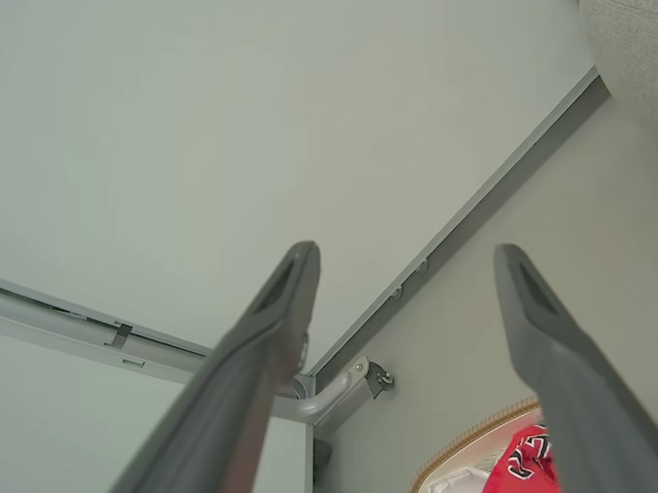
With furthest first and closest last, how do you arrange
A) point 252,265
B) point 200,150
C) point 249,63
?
point 252,265 > point 200,150 > point 249,63

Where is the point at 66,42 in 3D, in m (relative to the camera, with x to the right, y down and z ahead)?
(-0.348, -0.274, 0.607)

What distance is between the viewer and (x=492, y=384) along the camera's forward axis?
0.654 meters

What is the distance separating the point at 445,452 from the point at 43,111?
710mm

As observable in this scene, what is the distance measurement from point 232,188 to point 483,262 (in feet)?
1.517

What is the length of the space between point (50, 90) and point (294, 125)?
339 mm

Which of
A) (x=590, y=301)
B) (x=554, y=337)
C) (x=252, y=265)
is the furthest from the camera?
(x=252, y=265)

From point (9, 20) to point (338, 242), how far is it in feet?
1.865

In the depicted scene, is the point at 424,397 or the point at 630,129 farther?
the point at 424,397

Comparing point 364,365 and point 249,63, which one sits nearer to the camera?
point 249,63

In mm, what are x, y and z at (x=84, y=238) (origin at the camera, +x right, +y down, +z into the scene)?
(-416, -15, 807)

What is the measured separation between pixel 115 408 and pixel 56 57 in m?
0.547

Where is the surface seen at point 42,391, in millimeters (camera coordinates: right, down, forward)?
(-440, 224, 742)

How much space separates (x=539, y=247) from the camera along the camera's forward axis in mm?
672

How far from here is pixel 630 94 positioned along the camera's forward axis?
12.55 inches

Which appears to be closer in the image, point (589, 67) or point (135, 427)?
point (589, 67)

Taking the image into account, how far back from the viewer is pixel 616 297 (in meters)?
0.523

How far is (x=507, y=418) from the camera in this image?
436 mm

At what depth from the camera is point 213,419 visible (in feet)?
0.233

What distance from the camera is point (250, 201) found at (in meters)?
0.767

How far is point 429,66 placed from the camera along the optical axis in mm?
620

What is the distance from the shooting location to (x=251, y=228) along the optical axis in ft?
2.633

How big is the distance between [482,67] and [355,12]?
0.674 feet
